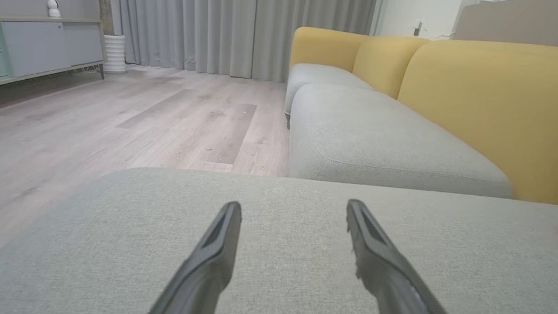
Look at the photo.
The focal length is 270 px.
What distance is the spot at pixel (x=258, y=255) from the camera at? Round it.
About 28 centimetres.
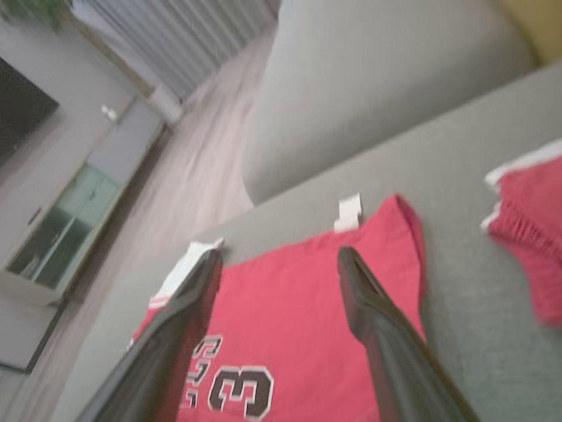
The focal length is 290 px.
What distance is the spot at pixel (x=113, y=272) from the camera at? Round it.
About 187 centimetres.
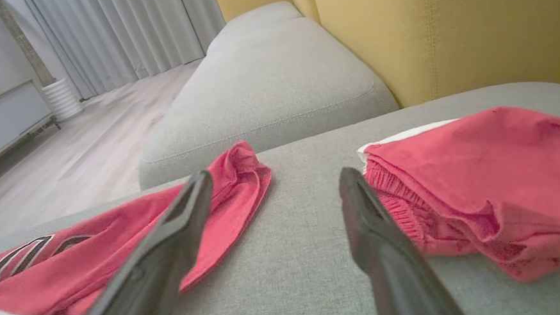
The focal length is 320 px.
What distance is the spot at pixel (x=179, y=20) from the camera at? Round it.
About 354 centimetres.
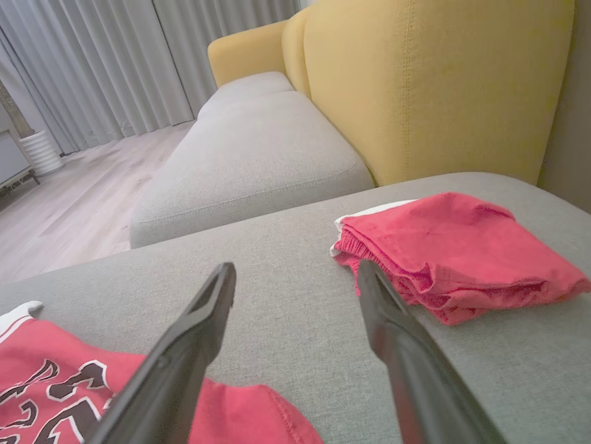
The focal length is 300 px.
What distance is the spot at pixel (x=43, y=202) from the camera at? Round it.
About 218 centimetres.
